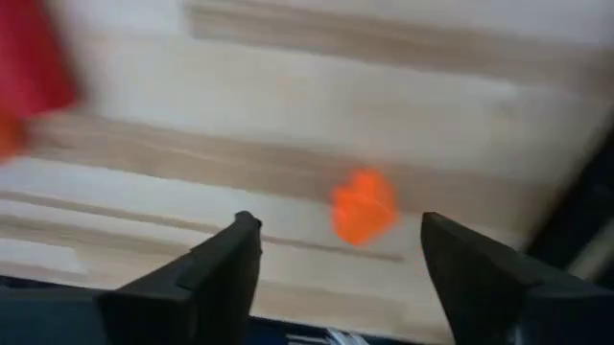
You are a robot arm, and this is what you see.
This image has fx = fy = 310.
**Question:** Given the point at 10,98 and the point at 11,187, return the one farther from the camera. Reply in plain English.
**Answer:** Of the point at 10,98 and the point at 11,187, the more distant from the viewpoint is the point at 11,187.

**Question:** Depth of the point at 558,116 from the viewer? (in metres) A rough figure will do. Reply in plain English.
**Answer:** Seen from the camera, the point at 558,116 lies at a depth of 0.16 metres.

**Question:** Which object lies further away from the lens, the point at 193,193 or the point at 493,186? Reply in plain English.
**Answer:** Of the two, the point at 193,193 and the point at 493,186, the farther is the point at 193,193.

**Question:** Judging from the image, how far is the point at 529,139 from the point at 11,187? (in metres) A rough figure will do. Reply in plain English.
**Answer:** In the real scene, the point at 529,139 and the point at 11,187 are separated by 0.35 metres, point to point.

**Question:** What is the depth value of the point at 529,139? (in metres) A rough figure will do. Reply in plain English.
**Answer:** The range from the camera to the point at 529,139 is 0.16 metres.

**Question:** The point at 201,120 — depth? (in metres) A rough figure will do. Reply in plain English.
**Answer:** Along the camera's viewing axis, the point at 201,120 is 0.18 metres out.

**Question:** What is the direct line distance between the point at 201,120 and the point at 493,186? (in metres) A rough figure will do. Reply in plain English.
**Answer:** The point at 201,120 and the point at 493,186 are 0.17 metres apart.

